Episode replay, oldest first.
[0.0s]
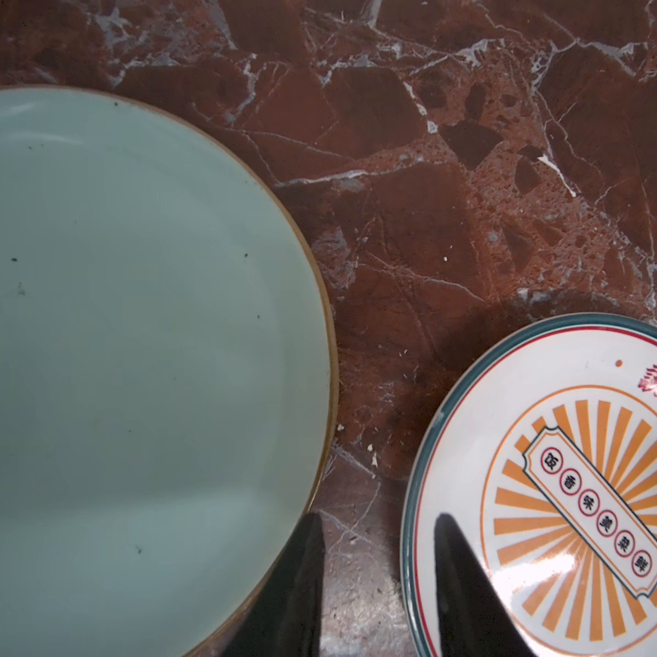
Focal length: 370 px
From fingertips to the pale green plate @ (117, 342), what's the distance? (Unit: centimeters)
roughly 12.1 cm

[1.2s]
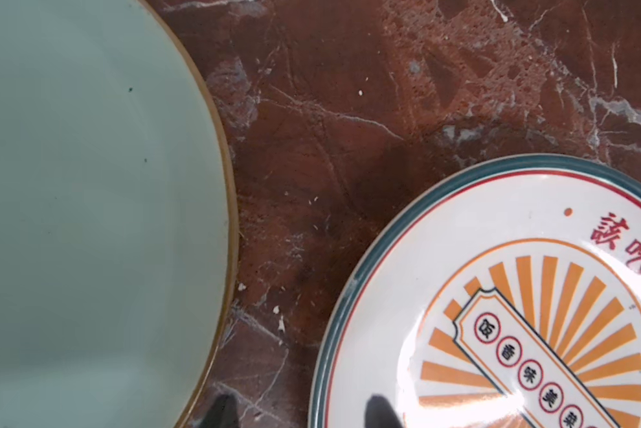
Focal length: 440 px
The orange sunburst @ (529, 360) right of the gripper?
yes

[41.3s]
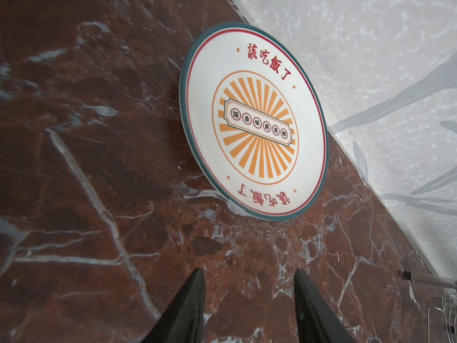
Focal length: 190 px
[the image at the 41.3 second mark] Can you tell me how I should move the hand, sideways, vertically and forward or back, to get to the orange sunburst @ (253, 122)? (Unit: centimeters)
0.1 cm to the right; 3.5 cm up; 15.5 cm forward

